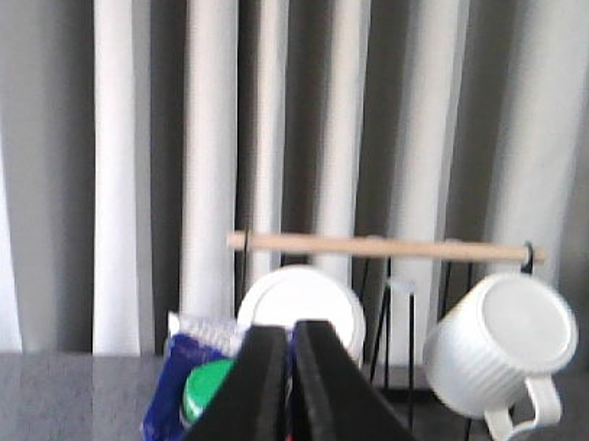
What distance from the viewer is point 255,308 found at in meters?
0.48

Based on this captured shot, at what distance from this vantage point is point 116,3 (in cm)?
59.8

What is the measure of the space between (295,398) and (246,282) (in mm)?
572

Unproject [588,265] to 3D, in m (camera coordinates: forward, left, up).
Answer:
(0.732, -0.302, -0.046)

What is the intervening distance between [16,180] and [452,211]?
0.41m

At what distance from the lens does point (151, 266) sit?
0.69m

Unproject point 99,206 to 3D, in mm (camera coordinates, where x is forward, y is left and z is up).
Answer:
(660, 181, 14)

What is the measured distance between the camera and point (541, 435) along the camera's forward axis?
621mm

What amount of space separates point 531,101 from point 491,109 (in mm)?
43

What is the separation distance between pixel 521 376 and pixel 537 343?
2.5 centimetres

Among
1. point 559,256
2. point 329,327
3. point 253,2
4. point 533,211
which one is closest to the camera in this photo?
point 329,327

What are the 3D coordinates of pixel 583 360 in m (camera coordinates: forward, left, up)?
(0.760, -0.307, -0.148)

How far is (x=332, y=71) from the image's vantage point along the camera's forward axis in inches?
24.48

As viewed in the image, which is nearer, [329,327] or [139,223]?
[329,327]

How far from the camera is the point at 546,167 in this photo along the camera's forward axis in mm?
645

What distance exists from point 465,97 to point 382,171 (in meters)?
0.10

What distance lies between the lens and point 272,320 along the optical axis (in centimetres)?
47.1

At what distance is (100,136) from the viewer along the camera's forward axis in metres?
0.64

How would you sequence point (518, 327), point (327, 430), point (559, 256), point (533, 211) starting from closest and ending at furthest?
point (327, 430)
point (518, 327)
point (533, 211)
point (559, 256)

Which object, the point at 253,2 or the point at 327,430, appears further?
the point at 253,2

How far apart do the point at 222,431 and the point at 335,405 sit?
14 mm

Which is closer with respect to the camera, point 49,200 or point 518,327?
point 518,327

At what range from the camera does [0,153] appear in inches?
24.91
